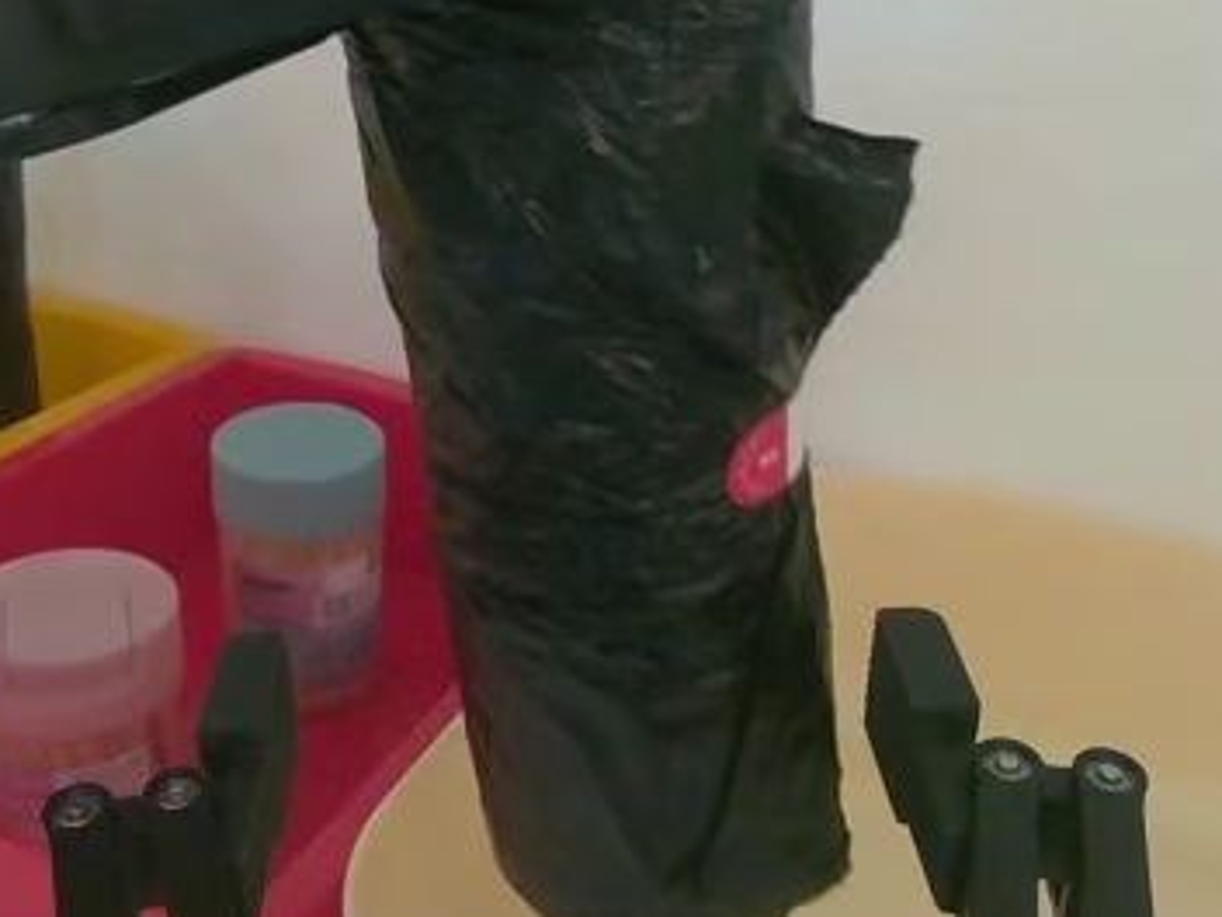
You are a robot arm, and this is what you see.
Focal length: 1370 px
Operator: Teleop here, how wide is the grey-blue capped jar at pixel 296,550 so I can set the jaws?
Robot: 4.5 centimeters.
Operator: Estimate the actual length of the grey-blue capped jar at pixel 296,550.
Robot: 8.5 centimeters.
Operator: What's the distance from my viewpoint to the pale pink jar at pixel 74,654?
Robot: 29.1 centimeters.
